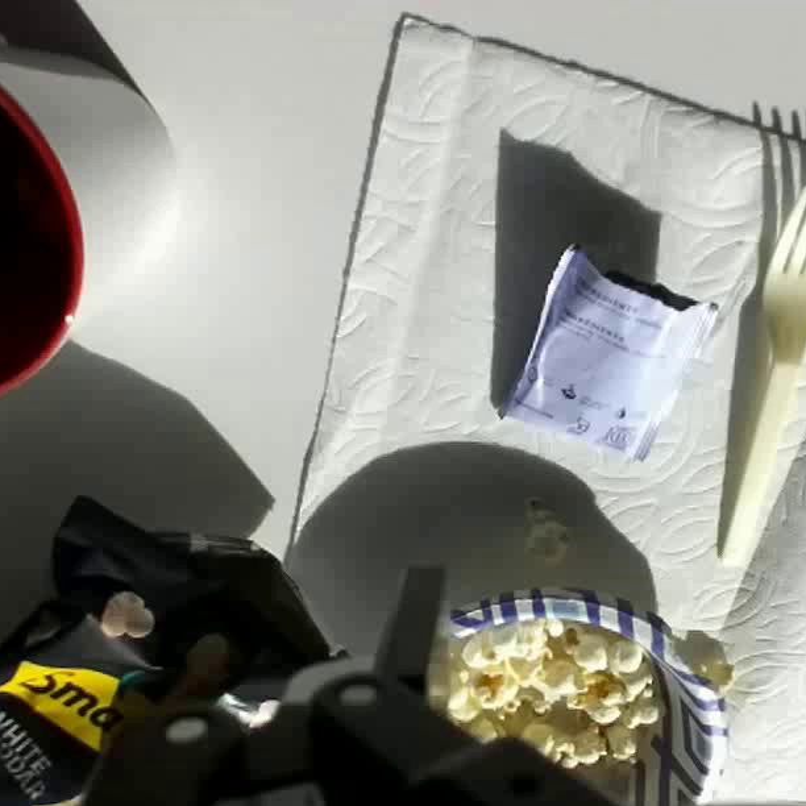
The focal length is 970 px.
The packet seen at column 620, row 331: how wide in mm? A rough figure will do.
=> approximately 58 millimeters
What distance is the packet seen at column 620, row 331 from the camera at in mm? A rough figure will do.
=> approximately 348 millimeters
